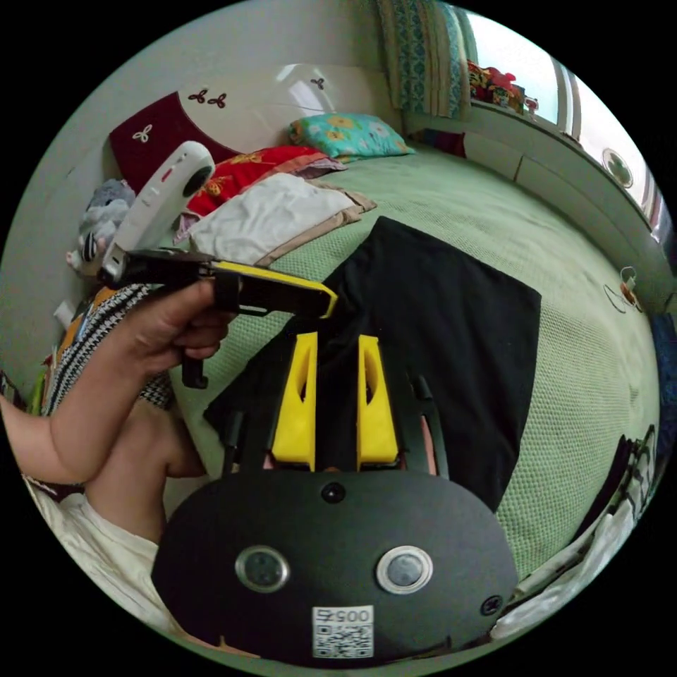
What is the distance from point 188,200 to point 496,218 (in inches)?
33.64

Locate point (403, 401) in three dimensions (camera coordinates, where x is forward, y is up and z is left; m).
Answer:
(0.076, -0.024, -0.025)

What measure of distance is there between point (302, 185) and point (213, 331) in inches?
16.42

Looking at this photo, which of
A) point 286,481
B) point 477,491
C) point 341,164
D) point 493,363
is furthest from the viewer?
point 341,164

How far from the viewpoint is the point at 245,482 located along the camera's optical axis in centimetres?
4.5

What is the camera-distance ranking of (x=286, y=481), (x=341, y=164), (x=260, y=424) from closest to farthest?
(x=286, y=481) → (x=260, y=424) → (x=341, y=164)

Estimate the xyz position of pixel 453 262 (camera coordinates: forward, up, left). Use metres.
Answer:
(0.249, 0.117, -0.165)

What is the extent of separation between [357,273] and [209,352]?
0.639ft

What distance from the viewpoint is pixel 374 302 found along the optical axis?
0.228 meters

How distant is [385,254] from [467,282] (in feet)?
0.401

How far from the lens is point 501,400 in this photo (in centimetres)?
15.8

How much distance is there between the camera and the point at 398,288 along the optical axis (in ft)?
0.777

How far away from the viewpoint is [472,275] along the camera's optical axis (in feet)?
0.774

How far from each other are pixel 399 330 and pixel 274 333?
14.8 centimetres

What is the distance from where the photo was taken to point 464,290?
8.88 inches

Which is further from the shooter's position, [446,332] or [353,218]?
[353,218]

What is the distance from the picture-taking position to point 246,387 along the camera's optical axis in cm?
20.2

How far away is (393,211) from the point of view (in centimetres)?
34.7

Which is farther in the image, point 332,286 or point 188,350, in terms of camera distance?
point 332,286

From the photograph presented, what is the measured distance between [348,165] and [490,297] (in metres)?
0.742

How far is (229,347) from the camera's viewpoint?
9.40 inches

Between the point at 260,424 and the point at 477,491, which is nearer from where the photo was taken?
the point at 260,424

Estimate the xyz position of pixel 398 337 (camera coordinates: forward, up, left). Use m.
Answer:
(0.206, 0.006, -0.060)
